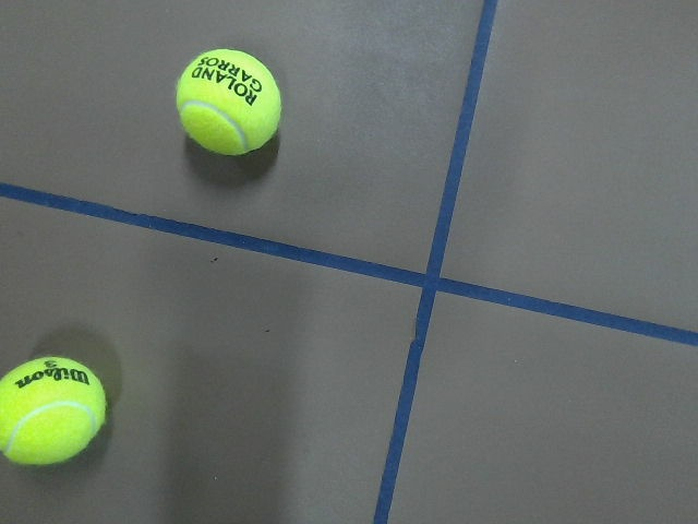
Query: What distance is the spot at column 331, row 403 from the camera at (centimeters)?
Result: 36.7 cm
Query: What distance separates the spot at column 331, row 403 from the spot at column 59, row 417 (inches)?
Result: 6.9 in
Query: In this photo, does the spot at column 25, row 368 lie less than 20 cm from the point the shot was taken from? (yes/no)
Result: No
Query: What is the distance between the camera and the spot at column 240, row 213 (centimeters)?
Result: 37.2 cm
